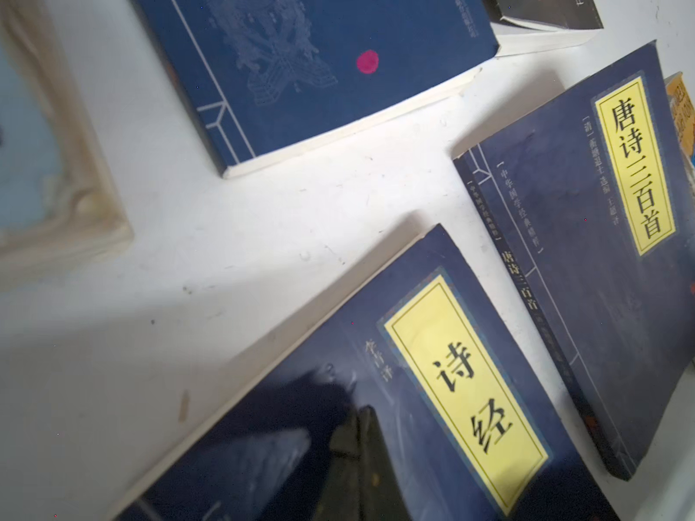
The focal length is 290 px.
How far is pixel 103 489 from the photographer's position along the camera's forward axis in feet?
0.27

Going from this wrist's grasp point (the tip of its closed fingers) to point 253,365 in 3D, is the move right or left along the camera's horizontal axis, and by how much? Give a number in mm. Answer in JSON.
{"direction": "left", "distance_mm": 34}

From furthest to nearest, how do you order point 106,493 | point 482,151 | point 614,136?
point 614,136 > point 482,151 > point 106,493

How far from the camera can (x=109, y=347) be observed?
0.277ft

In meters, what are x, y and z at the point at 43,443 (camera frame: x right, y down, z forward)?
(-0.078, 0.044, 0.078)

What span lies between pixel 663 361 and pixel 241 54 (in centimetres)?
27.0

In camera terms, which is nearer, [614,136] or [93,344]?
[93,344]

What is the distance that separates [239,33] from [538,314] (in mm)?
174

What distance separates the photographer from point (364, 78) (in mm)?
116

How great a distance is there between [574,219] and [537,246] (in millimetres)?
31

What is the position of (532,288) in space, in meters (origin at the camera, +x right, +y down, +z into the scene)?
(0.093, 0.013, 0.144)

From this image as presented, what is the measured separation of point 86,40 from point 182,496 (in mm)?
128

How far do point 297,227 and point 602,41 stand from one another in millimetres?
276

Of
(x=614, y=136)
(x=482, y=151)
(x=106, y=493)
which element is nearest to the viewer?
(x=106, y=493)

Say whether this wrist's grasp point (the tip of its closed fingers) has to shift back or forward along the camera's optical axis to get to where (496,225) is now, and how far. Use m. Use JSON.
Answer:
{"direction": "forward", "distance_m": 0.045}

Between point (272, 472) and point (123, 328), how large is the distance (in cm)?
5.9

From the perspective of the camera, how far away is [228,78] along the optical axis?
0.10 m

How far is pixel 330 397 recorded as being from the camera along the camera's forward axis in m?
0.10

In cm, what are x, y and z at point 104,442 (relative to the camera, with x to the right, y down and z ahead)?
(-6.7, 4.7, 8.2)

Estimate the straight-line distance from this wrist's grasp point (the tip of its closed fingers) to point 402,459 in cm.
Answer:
2.4

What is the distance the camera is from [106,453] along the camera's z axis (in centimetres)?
8.2

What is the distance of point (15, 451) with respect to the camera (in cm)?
7.6

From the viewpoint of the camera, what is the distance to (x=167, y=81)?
0.10 m

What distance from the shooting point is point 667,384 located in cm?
17.1

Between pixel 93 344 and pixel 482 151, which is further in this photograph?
pixel 482 151

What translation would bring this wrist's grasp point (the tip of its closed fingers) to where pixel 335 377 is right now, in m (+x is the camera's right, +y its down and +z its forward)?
(-0.007, -0.013, 0.002)

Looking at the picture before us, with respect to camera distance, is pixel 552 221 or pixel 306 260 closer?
pixel 306 260
